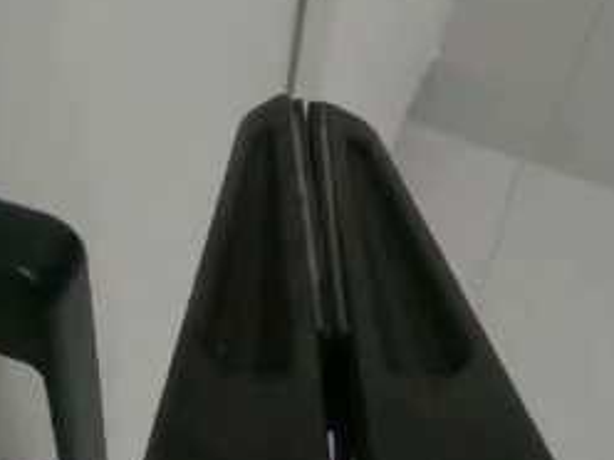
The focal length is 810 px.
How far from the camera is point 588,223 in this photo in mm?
1200

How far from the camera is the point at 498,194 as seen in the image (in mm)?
1192

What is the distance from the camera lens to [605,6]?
1016 millimetres

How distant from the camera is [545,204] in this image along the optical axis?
3.971 ft

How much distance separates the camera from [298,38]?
0.48 m

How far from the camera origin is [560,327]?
1.06 m

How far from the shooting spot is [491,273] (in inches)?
42.82

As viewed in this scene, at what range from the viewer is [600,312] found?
1.09m

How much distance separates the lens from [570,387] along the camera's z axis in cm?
99.8

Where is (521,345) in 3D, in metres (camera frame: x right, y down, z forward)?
(0.260, 0.138, 1.033)
